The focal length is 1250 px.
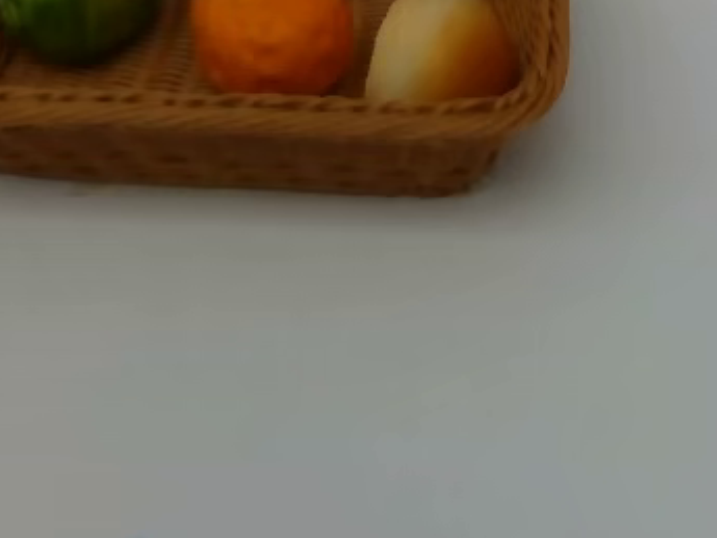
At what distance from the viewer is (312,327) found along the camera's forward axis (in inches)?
19.82

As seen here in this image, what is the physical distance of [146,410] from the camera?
0.48m

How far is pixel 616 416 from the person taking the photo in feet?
1.51

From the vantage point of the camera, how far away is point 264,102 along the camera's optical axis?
495 millimetres

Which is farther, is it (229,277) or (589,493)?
(229,277)

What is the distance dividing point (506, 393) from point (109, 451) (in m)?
0.15

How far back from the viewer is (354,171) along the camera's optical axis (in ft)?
1.75

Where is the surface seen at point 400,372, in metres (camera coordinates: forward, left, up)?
(0.483, -0.016, -0.040)

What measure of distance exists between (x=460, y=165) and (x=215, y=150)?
10.3 cm

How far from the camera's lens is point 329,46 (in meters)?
0.55

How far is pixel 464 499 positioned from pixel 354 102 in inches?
6.34

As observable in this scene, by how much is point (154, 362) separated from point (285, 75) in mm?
139

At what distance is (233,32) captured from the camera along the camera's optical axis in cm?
54.2

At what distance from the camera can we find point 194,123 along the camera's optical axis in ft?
1.62

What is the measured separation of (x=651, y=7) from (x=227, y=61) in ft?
0.77

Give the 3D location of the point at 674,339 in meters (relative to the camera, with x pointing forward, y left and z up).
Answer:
(0.486, -0.123, -0.028)

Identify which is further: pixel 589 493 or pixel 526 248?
pixel 526 248

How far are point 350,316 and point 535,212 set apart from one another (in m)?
0.10

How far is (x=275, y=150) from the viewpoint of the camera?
521mm

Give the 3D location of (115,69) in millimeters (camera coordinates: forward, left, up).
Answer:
(608, 117, 96)
